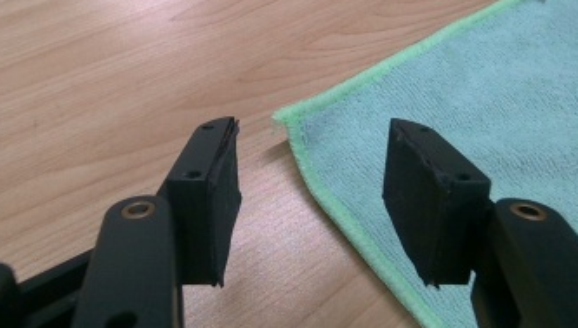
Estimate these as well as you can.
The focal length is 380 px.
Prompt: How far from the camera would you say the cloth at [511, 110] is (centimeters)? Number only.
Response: 18.9

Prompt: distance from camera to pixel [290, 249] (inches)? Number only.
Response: 5.8

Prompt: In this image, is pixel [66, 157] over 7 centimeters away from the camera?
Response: Yes.

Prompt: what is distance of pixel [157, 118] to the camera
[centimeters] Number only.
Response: 16.9

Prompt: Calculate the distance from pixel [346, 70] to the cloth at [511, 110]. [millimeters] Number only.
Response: 85

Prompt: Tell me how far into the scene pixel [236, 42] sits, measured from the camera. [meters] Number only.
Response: 0.194

